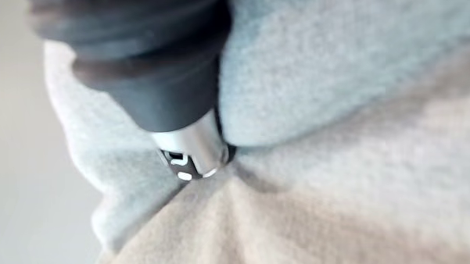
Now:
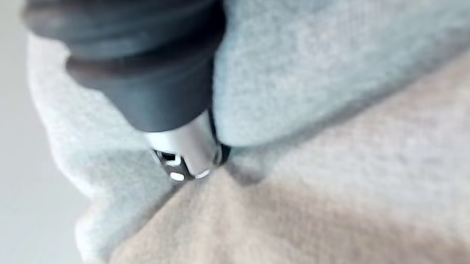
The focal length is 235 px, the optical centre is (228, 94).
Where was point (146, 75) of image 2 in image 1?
moved
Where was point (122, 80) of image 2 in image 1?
moved
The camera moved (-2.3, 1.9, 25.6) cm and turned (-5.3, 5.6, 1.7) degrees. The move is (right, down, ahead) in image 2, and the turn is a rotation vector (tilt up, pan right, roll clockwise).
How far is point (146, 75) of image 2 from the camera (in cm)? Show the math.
In image 1: it moved, so can't triangulate
Depth ≈ 6.5 cm
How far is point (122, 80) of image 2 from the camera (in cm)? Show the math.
In image 1: it moved, so can't triangulate
Depth ≈ 6.6 cm
